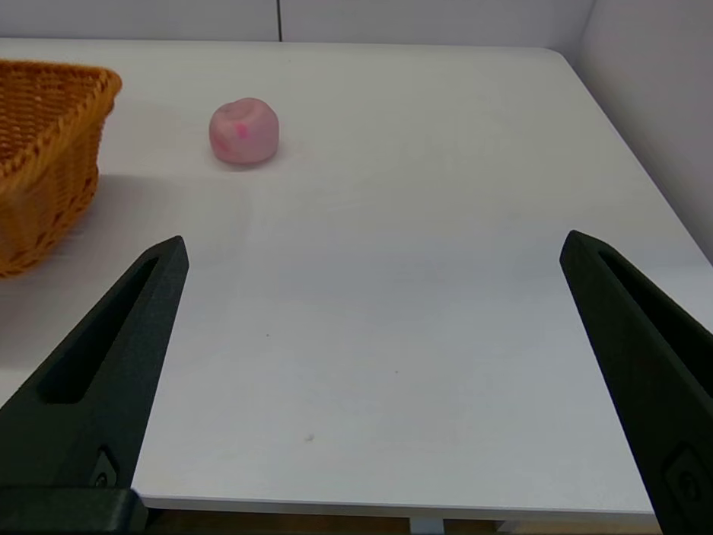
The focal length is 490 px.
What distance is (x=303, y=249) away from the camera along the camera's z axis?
0.372m

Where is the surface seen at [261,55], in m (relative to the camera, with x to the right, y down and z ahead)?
(-0.127, -0.281, 0.644)

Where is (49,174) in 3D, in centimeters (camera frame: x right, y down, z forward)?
(-19.7, -5.9, 30.2)

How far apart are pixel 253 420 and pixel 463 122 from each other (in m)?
0.389

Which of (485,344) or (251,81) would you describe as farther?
(251,81)

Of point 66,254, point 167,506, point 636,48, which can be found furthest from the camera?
point 636,48

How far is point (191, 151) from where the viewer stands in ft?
1.531

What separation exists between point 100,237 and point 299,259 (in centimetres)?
15.9

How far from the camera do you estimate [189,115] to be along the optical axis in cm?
51.9

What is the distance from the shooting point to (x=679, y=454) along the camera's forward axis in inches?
3.24

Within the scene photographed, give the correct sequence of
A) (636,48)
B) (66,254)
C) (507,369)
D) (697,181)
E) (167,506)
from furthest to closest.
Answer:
1. (636,48)
2. (697,181)
3. (66,254)
4. (507,369)
5. (167,506)

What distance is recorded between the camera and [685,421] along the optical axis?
0.081 metres

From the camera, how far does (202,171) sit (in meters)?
0.444

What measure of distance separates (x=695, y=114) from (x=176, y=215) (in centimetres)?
47.0

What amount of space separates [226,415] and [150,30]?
0.598m

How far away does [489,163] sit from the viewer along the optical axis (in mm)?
470

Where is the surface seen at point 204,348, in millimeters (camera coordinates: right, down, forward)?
(-95, 51, 302)

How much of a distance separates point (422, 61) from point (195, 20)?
30.9 cm

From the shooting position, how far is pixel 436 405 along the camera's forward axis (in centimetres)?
28.1

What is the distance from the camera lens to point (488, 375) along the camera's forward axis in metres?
0.297

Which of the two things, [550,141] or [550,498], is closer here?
[550,498]

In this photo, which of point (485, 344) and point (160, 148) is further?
point (160, 148)

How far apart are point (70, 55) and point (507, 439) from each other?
69.4cm
